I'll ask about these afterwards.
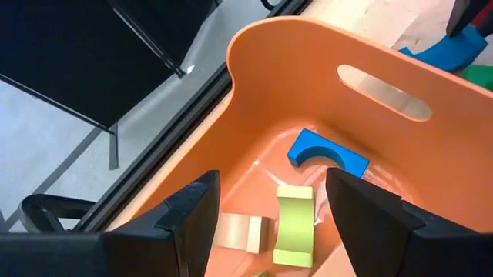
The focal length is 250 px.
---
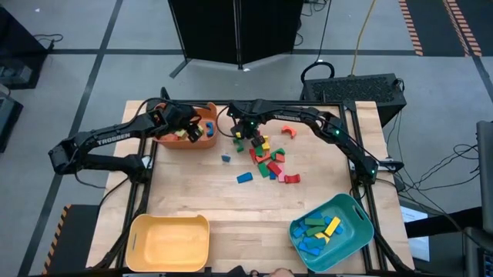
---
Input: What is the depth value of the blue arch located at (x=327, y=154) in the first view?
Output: 0.218 metres
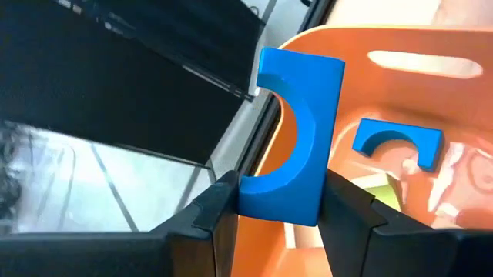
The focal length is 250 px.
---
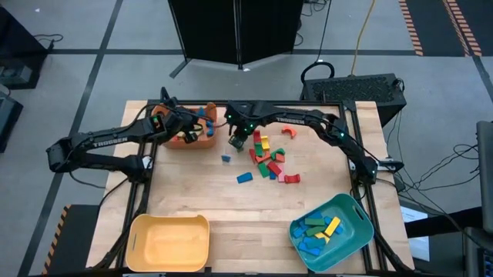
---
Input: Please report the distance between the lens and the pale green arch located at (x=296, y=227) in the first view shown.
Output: 0.201 metres
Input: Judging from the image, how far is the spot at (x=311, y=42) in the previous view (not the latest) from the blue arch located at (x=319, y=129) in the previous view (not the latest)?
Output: 0.115 metres
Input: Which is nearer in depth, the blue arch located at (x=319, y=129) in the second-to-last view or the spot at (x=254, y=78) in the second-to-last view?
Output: the blue arch located at (x=319, y=129) in the second-to-last view
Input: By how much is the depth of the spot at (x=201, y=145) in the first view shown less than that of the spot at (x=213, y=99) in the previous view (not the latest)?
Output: 1.211 metres
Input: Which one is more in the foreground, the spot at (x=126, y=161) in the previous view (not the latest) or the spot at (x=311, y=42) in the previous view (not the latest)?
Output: the spot at (x=311, y=42) in the previous view (not the latest)
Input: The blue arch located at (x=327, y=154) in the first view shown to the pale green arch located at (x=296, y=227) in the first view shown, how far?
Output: 0.068 metres
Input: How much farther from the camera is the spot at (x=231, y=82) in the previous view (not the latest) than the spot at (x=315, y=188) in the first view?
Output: 1.217 metres
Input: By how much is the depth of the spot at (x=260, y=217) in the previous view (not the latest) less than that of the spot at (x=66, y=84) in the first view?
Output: 1.031 metres
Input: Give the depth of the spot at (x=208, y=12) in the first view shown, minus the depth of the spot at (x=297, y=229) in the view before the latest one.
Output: 1.282 metres
